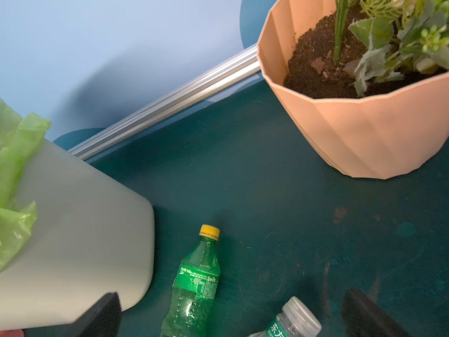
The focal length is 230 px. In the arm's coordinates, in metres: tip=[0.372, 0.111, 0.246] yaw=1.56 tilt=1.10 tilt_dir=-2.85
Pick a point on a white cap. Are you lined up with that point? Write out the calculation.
White cap: pixel (296, 311)
Going straight down, the gripper lands at: (323, 313)
Gap right in the picture ~ -0.020 m
Gap up in the picture ~ 0.002 m
Picture right, in the arm's axes = (cos(yaw), sin(yaw)) = (cos(1.56), sin(1.56)) = (0.011, 1.000)
Picture up, in the arm's axes = (-sin(yaw), cos(yaw)) = (-1.000, 0.011)
Move = gap right * picture right + gap up * picture up = -0.020 * (0.011, 1.000) + 0.002 * (-1.000, 0.011) = (-0.002, -0.020) m
Target = tip + move = (0.372, 0.111) + (-0.002, -0.020) = (0.370, 0.091) m
Length of the move = sqrt((-0.002)**2 + (-0.020)**2) = 0.02010 m
Lined up (within 0.02 m)? 0.02010 >= 0.02, so no
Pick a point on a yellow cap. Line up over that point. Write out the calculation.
Yellow cap: pixel (210, 232)
Going straight down, the gripper lands at: (323, 313)
Gap right in the picture ~ -0.134 m
Gap up in the picture ~ 0.104 m
Picture right, in the arm's axes = (cos(yaw), sin(yaw)) = (cos(1.56), sin(1.56)) = (0.011, 1.000)
Picture up, in the arm's axes = (-sin(yaw), cos(yaw)) = (-1.000, 0.011)
Move = gap right * picture right + gap up * picture up = -0.134 * (0.011, 1.000) + 0.104 * (-1.000, 0.011) = (-0.105, -0.133) m
Target = tip + move = (0.372, 0.111) + (-0.105, -0.133) = (0.267, -0.022) m
Length of the move = sqrt((-0.105)**2 + (-0.133)**2) = 0.169 m
Lined up before the move (within 0.02 m)? 0.169 >= 0.02, so no
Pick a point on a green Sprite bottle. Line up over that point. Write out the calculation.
Green Sprite bottle: pixel (196, 278)
Going straight down, the gripper lands at: (323, 313)
Gap right in the picture ~ -0.147 m
Gap up in the picture ~ 0.040 m
Picture right, in the arm's axes = (cos(yaw), sin(yaw)) = (cos(1.56), sin(1.56)) = (0.011, 1.000)
Picture up, in the arm's axes = (-sin(yaw), cos(yaw)) = (-1.000, 0.011)
Move = gap right * picture right + gap up * picture up = -0.147 * (0.011, 1.000) + 0.040 * (-1.000, 0.011) = (-0.042, -0.147) m
Target = tip + move = (0.372, 0.111) + (-0.042, -0.147) = (0.330, -0.036) m
Length of the move = sqrt((-0.042)**2 + (-0.147)**2) = 0.153 m
Lined up before the move (within 0.02 m)? 0.153 >= 0.02, so no
